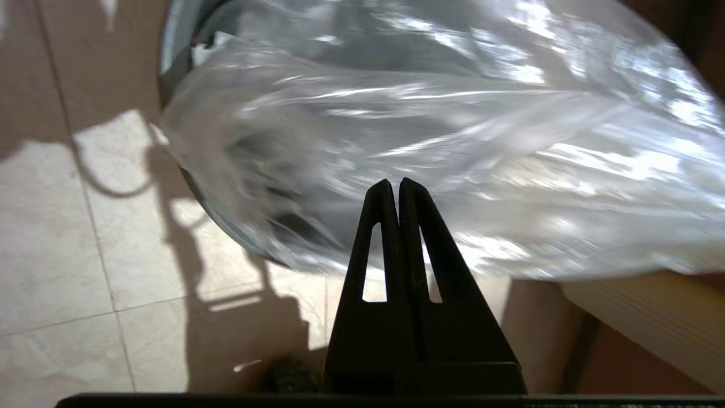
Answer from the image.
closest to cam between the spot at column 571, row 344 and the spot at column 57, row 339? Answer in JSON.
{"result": "spot at column 57, row 339"}
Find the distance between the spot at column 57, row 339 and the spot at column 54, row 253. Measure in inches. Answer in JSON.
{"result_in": 4.9}
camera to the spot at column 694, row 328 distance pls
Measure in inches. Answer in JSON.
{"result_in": 23.2}
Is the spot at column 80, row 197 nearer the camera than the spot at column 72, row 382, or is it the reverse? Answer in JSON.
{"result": "spot at column 80, row 197"}
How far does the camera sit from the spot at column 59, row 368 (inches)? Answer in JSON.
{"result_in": 19.5}
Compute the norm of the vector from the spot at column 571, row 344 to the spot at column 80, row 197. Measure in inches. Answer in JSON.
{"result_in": 51.8}
